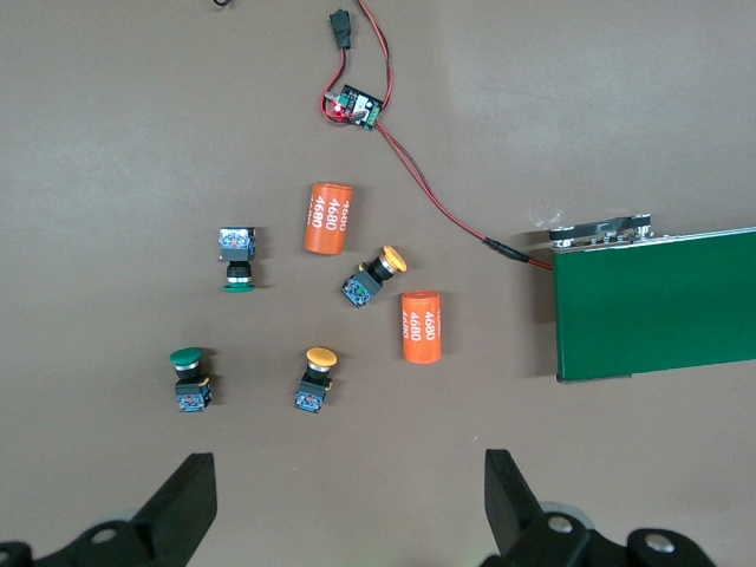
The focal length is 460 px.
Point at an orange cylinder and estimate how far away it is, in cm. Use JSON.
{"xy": [328, 200], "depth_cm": 51.9}
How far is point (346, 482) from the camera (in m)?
0.638
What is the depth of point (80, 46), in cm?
52.1
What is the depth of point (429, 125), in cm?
53.3
